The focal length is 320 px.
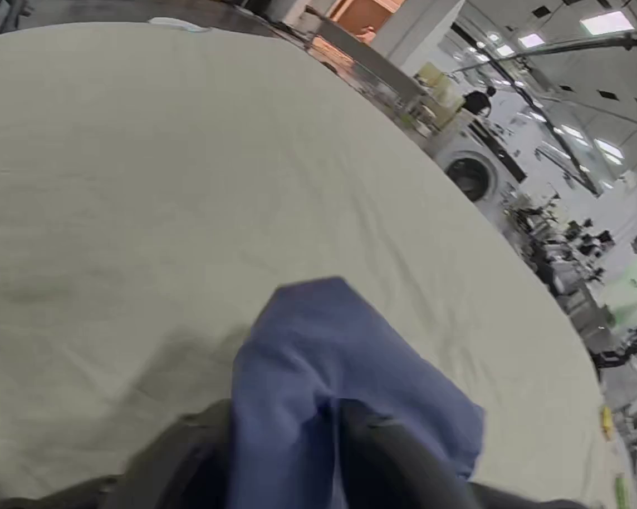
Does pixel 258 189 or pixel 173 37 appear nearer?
pixel 258 189

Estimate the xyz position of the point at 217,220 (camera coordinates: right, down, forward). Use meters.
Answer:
(-0.078, -0.028, 0.238)

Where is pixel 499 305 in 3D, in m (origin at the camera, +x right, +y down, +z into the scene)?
(0.357, 0.097, 0.554)

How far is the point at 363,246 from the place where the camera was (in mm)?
352

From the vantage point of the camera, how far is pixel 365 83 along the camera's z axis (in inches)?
225.49

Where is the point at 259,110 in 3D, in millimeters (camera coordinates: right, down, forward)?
(-81, -204, 410)

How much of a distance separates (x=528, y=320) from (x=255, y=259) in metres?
0.704

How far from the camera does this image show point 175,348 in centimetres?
15.9

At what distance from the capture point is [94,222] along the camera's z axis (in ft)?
0.551

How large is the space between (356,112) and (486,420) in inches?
28.35

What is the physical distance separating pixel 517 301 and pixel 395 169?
430 mm

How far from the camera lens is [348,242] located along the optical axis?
1.102 ft

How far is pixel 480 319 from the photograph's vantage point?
454mm

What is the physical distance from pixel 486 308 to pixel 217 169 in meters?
0.476

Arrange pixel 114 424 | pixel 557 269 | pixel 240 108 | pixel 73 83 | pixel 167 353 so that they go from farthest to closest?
pixel 557 269 > pixel 240 108 > pixel 73 83 > pixel 167 353 > pixel 114 424

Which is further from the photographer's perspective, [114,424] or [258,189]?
[258,189]

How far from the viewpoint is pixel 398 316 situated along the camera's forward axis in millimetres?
313

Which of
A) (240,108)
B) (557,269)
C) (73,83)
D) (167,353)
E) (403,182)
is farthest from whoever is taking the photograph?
(557,269)

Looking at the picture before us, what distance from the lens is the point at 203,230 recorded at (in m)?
0.223

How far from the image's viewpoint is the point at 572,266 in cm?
419.2

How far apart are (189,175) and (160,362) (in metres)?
0.161

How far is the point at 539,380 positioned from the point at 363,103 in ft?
2.823

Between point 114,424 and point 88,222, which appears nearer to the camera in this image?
point 114,424
